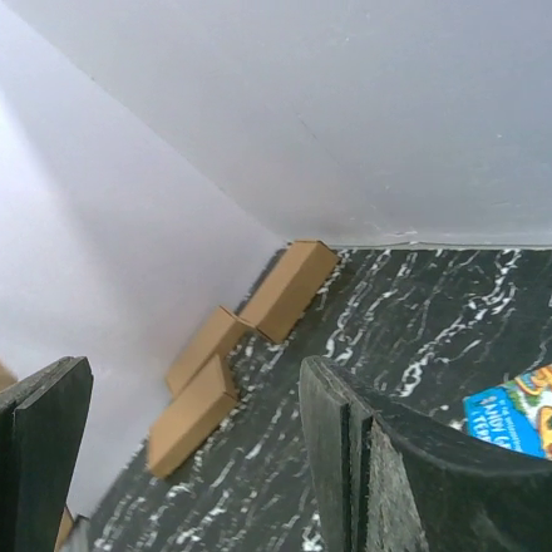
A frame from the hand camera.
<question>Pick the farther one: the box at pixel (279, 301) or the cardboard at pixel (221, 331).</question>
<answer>the cardboard</answer>
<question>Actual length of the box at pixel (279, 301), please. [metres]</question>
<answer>0.181 m</answer>
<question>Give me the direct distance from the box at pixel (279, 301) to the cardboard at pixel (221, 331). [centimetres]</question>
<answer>19.0 cm</answer>
